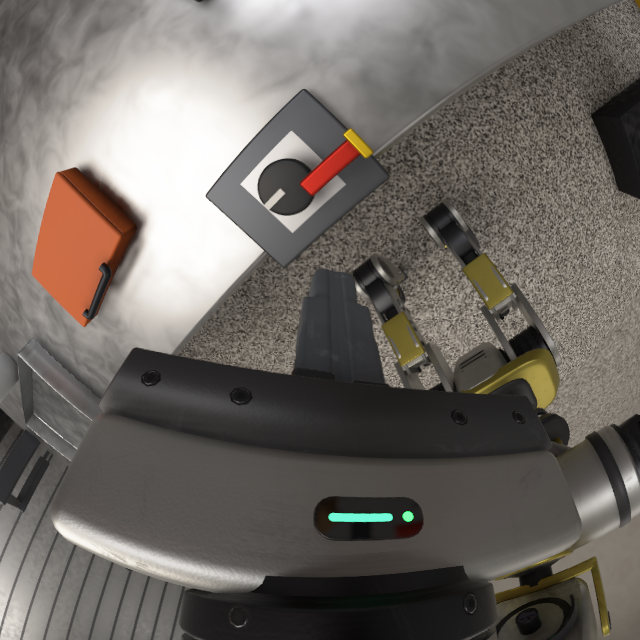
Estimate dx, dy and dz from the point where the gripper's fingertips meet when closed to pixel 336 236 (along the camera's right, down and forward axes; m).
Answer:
(0.061, -0.321, 1.026)

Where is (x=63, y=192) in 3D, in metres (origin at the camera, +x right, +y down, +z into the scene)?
(-0.315, -0.156, 0.248)

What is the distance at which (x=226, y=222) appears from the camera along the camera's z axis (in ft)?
1.009

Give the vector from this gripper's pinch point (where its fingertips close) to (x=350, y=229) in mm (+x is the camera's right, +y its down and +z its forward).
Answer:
(116, -345, 1004)

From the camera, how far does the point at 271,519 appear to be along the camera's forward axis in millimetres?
39

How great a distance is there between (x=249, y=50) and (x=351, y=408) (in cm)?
32.0

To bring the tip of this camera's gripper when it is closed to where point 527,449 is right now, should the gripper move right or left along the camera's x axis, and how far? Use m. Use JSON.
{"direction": "right", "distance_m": 0.046}

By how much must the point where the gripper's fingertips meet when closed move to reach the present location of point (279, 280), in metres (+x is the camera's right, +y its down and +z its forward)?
(-0.185, -0.159, 1.160)

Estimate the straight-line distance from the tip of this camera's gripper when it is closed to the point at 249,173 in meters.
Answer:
0.184

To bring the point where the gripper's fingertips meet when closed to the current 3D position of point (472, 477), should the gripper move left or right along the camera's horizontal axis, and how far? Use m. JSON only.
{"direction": "right", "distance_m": 0.025}

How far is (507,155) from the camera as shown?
90.0 cm

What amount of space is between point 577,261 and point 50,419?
233.0cm

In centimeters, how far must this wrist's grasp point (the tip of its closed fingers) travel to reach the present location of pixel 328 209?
15.7

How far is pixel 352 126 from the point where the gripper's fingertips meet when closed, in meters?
0.192

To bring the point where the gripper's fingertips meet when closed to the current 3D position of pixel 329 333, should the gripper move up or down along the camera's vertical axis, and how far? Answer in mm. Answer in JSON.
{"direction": "down", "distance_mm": 21}

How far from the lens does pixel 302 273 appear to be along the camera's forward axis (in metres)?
1.284

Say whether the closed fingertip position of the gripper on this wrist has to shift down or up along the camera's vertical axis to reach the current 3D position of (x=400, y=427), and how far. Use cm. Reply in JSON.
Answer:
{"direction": "down", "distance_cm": 3.9}

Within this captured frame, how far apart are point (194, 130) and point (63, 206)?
0.651 ft

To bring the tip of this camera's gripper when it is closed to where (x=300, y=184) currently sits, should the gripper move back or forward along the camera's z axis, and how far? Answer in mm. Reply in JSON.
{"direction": "forward", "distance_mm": 67}

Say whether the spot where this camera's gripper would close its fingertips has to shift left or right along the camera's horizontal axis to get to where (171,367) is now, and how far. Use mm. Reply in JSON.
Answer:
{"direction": "left", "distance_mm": 39}
